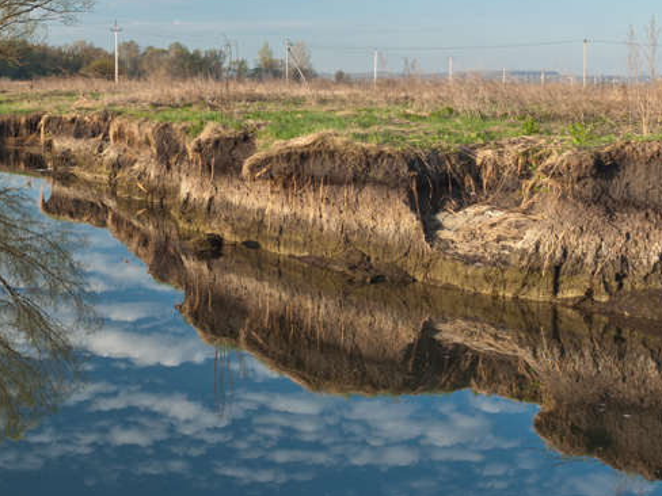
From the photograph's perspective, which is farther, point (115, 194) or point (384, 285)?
point (115, 194)

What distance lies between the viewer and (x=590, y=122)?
12277mm

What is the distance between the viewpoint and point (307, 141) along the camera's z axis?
35.8ft

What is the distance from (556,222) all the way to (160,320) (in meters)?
4.26

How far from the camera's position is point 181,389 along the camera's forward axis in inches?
267

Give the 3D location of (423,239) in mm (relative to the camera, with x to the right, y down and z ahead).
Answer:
(1030, -114, 9989)

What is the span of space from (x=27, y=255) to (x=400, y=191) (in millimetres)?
4949

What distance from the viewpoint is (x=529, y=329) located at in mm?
8383

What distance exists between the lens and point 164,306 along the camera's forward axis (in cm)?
905

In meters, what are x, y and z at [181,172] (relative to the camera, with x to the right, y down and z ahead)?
(-2.57, -1.28, 14.17)

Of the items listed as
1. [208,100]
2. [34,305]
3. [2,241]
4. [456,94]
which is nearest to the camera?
[34,305]

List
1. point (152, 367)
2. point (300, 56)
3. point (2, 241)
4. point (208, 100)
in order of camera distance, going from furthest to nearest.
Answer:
point (300, 56)
point (208, 100)
point (2, 241)
point (152, 367)

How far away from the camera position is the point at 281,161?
11.2 meters

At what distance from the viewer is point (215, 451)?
5.64 m

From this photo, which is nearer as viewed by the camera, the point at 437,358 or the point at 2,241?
the point at 437,358

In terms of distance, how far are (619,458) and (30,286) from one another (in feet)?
21.3

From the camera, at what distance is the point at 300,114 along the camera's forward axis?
14691 mm

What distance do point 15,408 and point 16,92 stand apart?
1093 inches

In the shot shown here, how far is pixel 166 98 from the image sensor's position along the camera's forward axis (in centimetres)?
1893

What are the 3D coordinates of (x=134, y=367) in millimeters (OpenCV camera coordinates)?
(-1701, 1039, 7210)

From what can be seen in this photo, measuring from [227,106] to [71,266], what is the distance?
7.24 m

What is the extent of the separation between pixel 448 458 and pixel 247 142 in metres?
7.58
